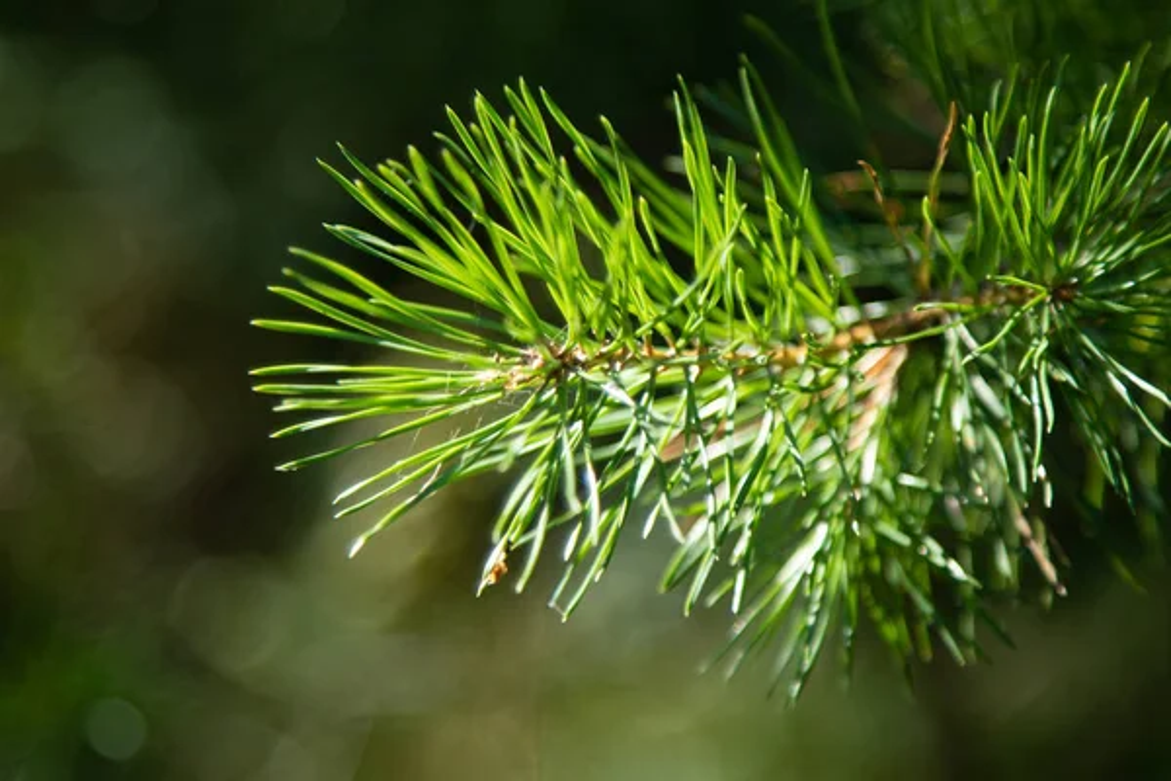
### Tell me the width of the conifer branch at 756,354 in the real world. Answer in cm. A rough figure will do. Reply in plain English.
roughly 11 centimeters

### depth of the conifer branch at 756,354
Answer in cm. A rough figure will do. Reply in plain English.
Approximately 35 centimeters.

